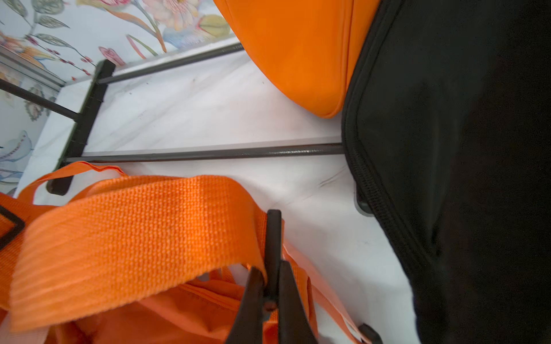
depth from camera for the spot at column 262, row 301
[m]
0.071 meters.

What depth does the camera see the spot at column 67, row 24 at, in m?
About 0.418 meters from the camera.

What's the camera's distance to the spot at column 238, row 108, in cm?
Roughly 30.4 centimeters from the viewpoint.

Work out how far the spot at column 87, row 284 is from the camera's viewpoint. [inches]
Somewhere near 2.9 inches.

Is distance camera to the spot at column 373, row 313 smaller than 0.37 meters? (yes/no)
Yes

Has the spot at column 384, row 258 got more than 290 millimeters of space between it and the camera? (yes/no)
No

